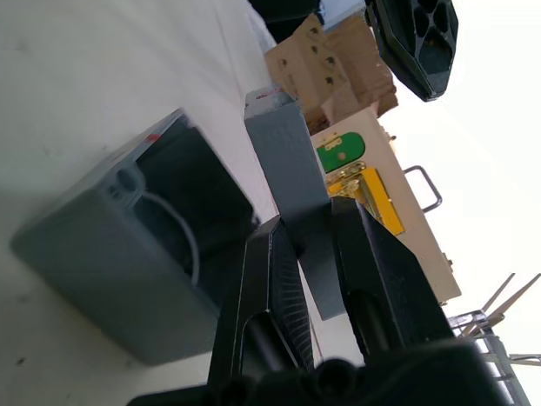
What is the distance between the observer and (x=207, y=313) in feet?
0.396

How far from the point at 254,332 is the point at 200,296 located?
6.0 centimetres

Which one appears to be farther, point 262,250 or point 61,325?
point 61,325

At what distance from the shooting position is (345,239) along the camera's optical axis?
0.234ft

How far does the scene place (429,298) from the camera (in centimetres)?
6.1

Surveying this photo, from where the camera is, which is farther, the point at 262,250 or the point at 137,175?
the point at 137,175

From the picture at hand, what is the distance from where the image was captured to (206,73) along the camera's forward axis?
35.4 cm

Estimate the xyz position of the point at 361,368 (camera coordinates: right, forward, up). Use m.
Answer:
(0.014, 0.051, -0.025)

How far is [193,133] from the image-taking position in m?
0.168

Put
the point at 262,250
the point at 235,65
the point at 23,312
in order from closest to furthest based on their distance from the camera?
the point at 262,250 → the point at 23,312 → the point at 235,65

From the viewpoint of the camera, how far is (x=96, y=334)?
5.07 inches

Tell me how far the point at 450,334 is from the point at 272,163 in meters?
0.055

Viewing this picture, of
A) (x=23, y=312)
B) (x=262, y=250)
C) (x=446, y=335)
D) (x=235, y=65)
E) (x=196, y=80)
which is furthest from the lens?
(x=235, y=65)

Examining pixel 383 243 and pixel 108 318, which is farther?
pixel 108 318

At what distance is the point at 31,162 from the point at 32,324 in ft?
0.212

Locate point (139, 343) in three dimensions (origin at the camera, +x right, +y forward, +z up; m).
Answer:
(-0.050, 0.130, -0.054)

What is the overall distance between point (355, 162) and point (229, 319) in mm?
486

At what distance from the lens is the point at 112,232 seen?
0.106 meters

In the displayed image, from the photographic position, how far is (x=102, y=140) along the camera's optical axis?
0.177 metres

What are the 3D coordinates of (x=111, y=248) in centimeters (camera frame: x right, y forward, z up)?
(-5.1, 10.9, -1.5)

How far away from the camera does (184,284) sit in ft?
0.376

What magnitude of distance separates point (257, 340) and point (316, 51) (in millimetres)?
627

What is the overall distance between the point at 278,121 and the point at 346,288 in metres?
0.046
